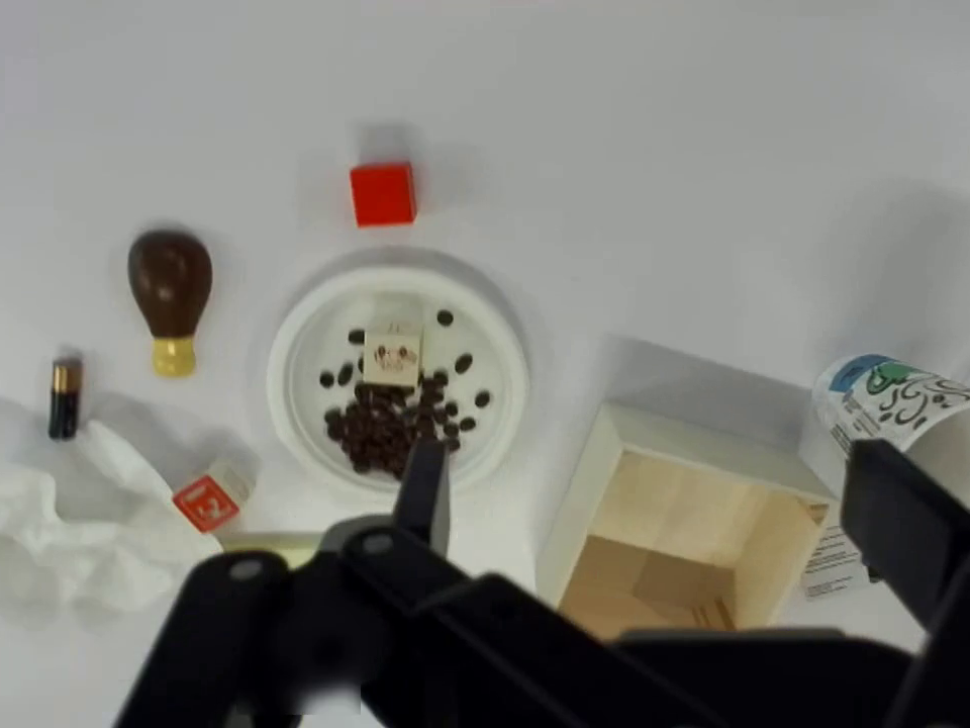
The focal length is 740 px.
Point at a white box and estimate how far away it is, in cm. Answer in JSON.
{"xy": [688, 527], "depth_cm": 48.8}
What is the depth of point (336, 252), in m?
0.427
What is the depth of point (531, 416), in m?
0.463
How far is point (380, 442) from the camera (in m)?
0.454
